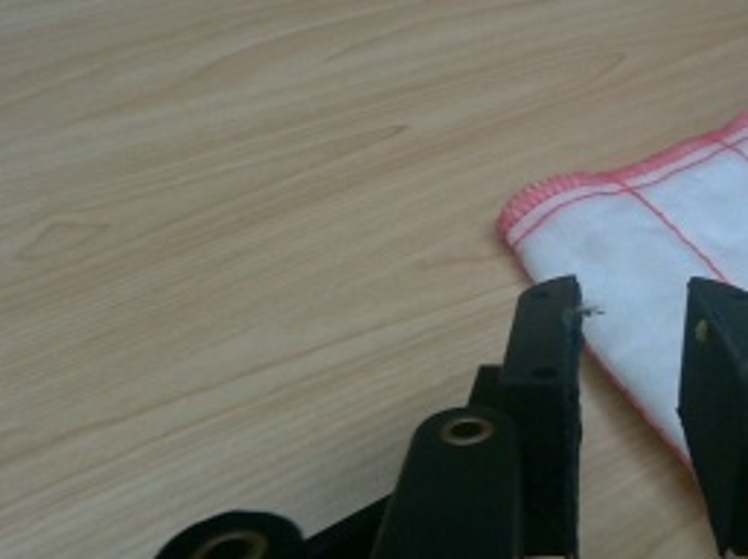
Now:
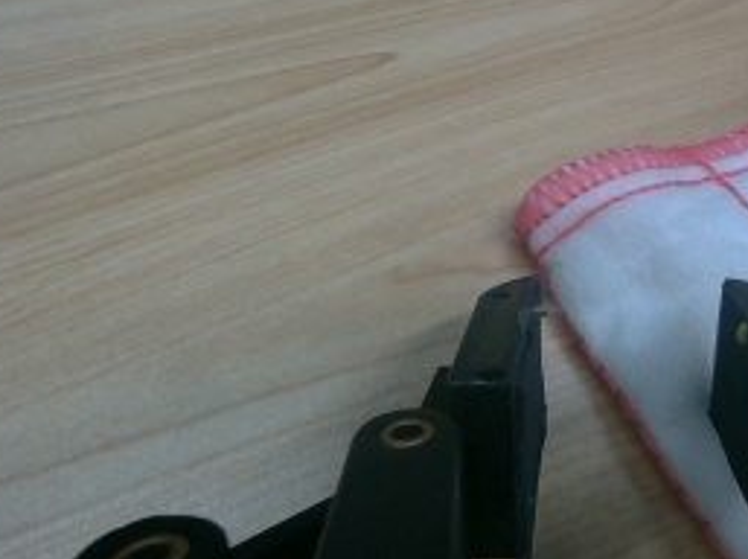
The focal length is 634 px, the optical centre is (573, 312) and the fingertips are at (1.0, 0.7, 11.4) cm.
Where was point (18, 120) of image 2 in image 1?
[165, 185]
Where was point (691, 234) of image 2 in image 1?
[610, 223]
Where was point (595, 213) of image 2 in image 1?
[548, 216]
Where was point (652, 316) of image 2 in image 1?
[591, 277]
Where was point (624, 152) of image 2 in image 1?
[565, 177]
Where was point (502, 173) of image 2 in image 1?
[486, 197]
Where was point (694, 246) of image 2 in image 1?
[612, 230]
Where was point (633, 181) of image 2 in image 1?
[571, 194]
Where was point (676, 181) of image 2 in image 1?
[601, 192]
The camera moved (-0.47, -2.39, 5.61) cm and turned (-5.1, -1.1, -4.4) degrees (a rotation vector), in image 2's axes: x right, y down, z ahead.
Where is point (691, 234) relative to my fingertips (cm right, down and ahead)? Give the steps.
Same point in image 1: (610, 223)
Lens distortion: small
Corrected for the turn = (610, 223) rotated by (5.1, 1.1, 4.4) degrees = (632, 168)
Shift in y = 168 - 234 = -66 px
Pixels from centre = 168 - 312 = -144 px
Depth = (focal length * move down - pixels from centre * move ahead) / shift = (634 * (-2.39) - (-144) * 5.61) / (-66) = (-1515.26 - (-807.84)) / (-66) = -707.42 / (-66) = 10.7 cm
Right of the camera = (x - centre x) * depth / focal length = (691 - 573) * 10.7 / 634 = 2.0 cm
Down from the camera = (y - centre y) * depth / focal length = (234 - 312) * 10.7 / 634 = -1.3 cm
Offset = (right, down, depth) - fingertips = (2.0, -1.3, 10.7) - (1.0, 0.7, 11.4) = (1.0, -2.0, -0.7) cm
Between the fingers? no
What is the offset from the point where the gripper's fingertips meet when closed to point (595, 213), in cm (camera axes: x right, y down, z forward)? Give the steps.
Same point in image 1: (548, 216)
Lens distortion: small
Corrected for the turn = (548, 216) rotated by (5.1, 1.1, 4.4) degrees = (570, 156)
Shift in y = 156 - 213 = -57 px
Pixels from centre = 156 - 312 = -156 px
Depth = (focal length * move down - pixels from centre * move ahead) / shift = (634 * (-2.39) - (-156) * 5.61) / (-57) = (-1515.26 - (-875.16)) / (-57) = -640.1 / (-57) = 11.2 cm
Right of the camera = (x - centre x) * depth / focal length = (595 - 573) * 11.2 / 634 = 0.4 cm
Down from the camera = (y - centre y) * depth / focal length = (213 - 312) * 11.2 / 634 = -1.7 cm
Offset = (right, down, depth) - fingertips = (0.4, -1.7, 11.2) - (1.0, 0.7, 11.4) = (-0.6, -2.4, -0.2) cm
Between the fingers? no
